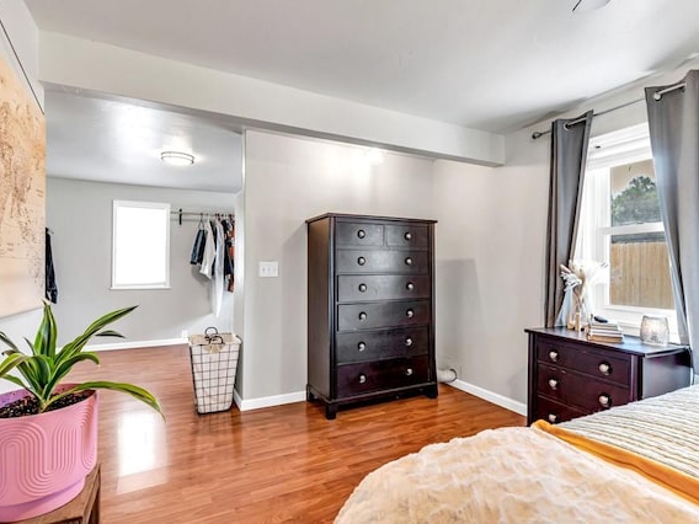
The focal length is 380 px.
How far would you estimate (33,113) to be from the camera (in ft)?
5.47

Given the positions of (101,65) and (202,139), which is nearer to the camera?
(101,65)

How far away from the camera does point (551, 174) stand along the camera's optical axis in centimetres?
266

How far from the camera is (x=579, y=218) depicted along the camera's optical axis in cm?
250

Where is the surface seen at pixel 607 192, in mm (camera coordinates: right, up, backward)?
(1751, 471, -2562)

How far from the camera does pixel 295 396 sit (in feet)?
10.6

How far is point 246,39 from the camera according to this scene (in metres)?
1.90

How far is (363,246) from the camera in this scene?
2980mm

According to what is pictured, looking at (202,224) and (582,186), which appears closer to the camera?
(582,186)

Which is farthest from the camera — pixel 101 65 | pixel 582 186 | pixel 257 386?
pixel 257 386

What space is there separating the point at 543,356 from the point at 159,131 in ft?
10.9

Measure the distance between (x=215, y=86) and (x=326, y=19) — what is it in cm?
80

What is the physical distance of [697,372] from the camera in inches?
73.5

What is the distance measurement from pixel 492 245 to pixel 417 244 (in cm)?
65

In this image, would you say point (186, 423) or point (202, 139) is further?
point (202, 139)

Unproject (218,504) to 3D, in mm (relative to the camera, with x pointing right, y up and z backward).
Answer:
(-624, -1161, -1854)

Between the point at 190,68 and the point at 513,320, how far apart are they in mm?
2815

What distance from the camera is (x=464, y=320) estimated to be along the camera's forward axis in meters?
3.53

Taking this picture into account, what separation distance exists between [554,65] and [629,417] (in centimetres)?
189

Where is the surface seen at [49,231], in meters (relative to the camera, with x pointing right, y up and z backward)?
(-3.70, 0.37, -4.85)

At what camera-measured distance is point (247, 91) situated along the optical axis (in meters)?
2.27

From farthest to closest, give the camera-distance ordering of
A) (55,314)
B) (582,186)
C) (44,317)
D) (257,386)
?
(55,314), (257,386), (582,186), (44,317)

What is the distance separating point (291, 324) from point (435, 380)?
4.31ft
